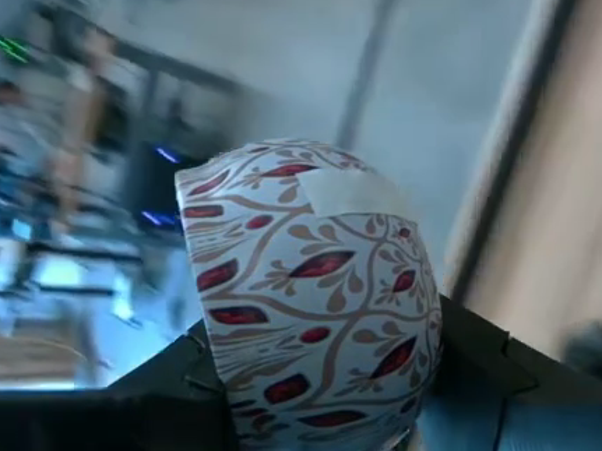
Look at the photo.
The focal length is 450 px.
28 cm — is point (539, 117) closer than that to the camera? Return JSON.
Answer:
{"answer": false}
